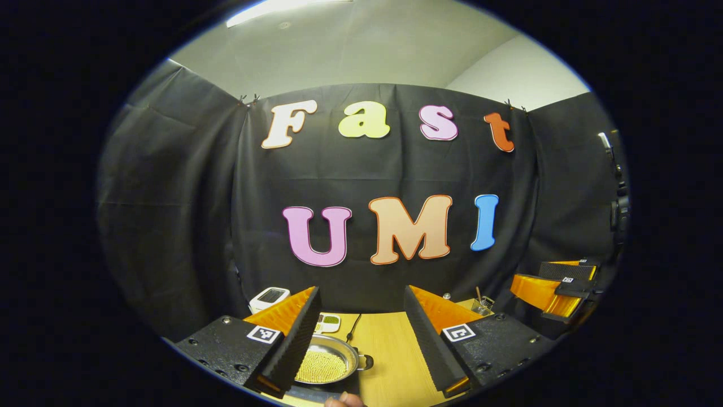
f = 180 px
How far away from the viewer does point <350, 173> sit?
28.7 inches
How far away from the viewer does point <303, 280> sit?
29.8 inches
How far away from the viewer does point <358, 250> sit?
28.8 inches
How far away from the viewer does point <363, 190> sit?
28.5 inches
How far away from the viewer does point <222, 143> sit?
26.7 inches
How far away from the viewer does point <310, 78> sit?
58.0 inches
